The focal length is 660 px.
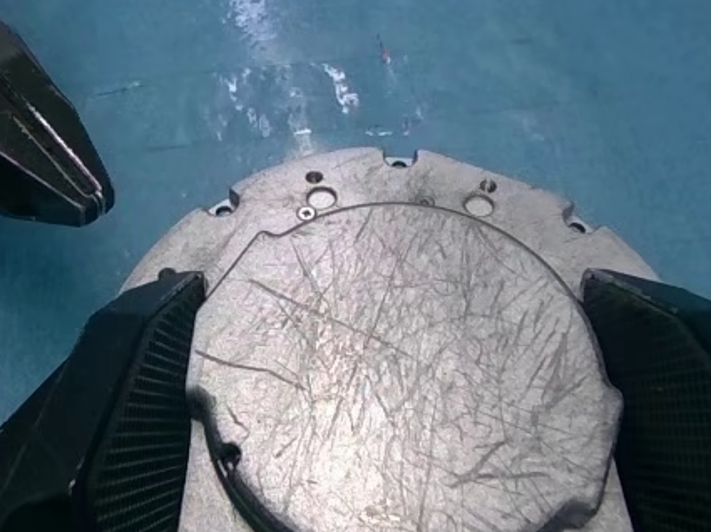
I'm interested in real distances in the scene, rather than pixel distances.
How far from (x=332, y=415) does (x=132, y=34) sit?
0.145m

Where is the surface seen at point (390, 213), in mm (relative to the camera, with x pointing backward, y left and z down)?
(-103, -5, -8)

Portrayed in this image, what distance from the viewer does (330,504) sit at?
0.078m

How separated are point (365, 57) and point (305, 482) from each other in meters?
0.136

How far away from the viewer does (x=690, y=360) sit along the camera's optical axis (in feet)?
0.247

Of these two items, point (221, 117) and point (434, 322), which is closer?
point (434, 322)

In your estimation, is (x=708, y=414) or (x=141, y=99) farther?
(x=141, y=99)

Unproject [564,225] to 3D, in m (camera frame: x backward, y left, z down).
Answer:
(-0.110, -0.034, -0.007)

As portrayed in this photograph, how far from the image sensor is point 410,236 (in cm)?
10.0

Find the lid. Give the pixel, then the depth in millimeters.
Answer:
[404,388], 86 millimeters

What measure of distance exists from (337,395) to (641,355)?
0.126ft

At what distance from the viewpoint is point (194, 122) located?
0.564 feet

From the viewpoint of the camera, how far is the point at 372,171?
4.40 inches

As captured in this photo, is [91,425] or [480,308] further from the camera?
[480,308]

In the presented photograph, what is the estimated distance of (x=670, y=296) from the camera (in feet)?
0.280

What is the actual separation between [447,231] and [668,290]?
0.031m

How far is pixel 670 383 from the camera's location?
79 millimetres

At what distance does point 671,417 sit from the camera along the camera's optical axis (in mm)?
78
